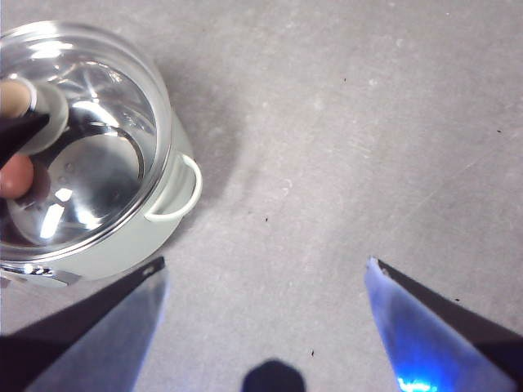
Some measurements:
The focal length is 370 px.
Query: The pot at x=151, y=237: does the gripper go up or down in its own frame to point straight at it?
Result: down
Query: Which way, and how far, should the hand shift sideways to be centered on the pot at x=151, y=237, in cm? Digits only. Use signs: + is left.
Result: 12.2
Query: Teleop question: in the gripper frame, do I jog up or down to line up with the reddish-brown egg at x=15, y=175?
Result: down
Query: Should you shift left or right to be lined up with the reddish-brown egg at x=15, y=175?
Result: left
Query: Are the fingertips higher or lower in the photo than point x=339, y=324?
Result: higher
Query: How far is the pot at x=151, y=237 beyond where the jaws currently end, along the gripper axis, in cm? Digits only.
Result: 23.2
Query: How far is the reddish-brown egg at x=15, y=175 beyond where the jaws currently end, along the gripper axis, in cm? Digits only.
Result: 26.3
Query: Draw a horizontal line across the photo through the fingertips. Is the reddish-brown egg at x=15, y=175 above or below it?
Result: above
